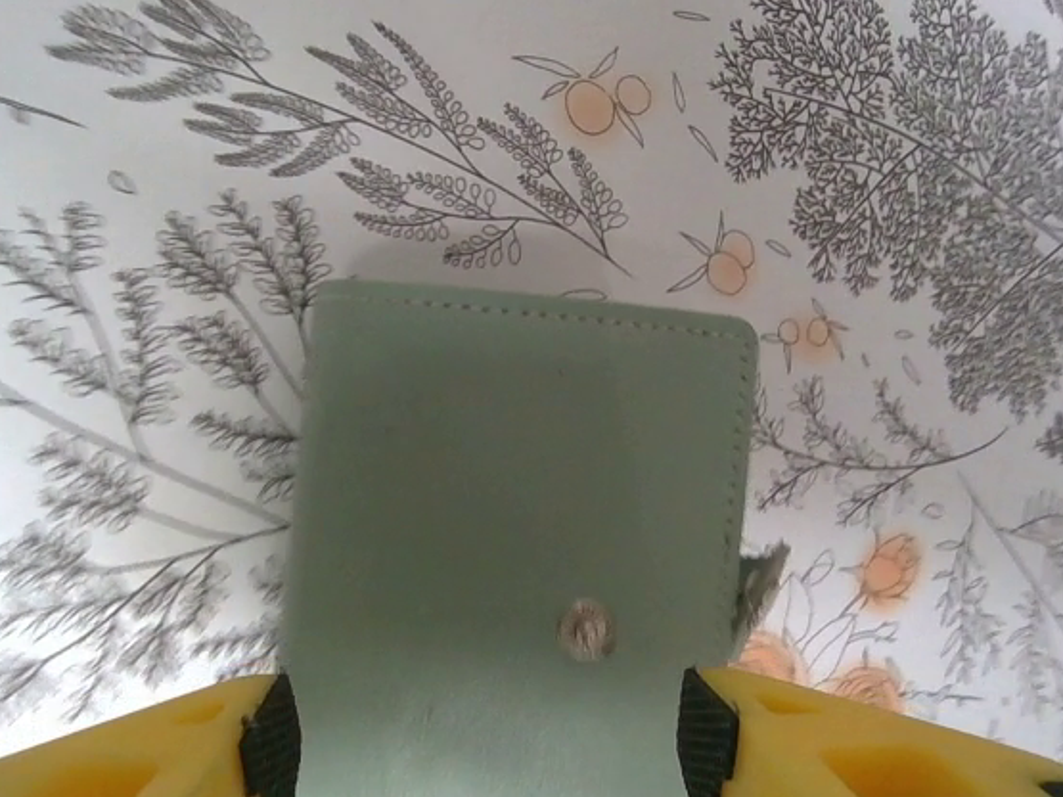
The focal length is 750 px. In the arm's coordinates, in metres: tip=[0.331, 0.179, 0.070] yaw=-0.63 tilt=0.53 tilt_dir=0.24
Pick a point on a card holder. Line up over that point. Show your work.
Card holder: at (516, 518)
Where the gripper would land: (429, 639)
Gap right in the picture ≈ 0.014 m
Gap up in the picture ≈ 0.019 m
Picture right, in the arm's axes = (cos(yaw), sin(yaw)) = (cos(-0.63), sin(-0.63)) = (0.808, -0.589)
Picture up, in the arm's axes = (-sin(yaw), cos(yaw)) = (0.589, 0.808)
Move = gap right · picture right + gap up · picture up = 0.014 · (0.808, -0.589) + 0.019 · (0.589, 0.808) = (0.023, 0.007) m
Target = tip + move = (0.331, 0.179) + (0.023, 0.007) = (0.354, 0.186) m
Distance to move = √(0.023² + 0.007²) = 0.024 m
Already lined up (within 0.02 m)? 0.024 ≥ 0.02, so no
